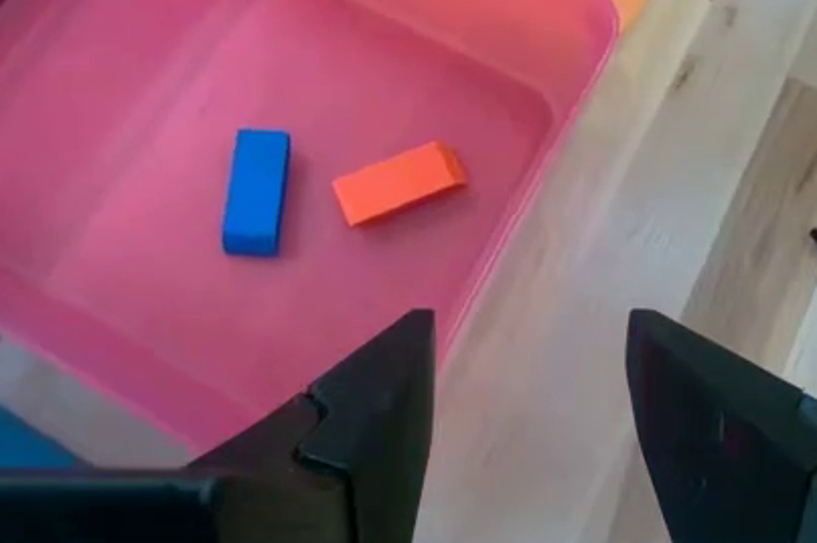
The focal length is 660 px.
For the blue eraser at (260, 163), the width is 2.1 centimeters.
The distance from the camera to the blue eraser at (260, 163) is 25.7 centimeters.
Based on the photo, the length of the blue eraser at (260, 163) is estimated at 5.0 centimeters.
